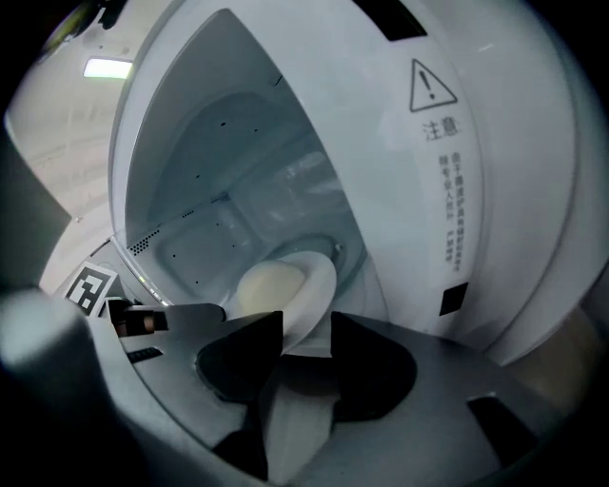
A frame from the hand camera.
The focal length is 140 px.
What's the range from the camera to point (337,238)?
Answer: 21.9 cm.
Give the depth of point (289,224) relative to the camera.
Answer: Estimated at 36.2 cm.
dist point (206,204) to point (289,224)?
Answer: Just about 20.1 cm.
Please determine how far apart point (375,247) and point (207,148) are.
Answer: Just about 20.5 cm.
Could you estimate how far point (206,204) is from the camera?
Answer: It's roughly 27.6 cm from the lens.
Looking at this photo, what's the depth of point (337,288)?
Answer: Depth: 13.5 cm.
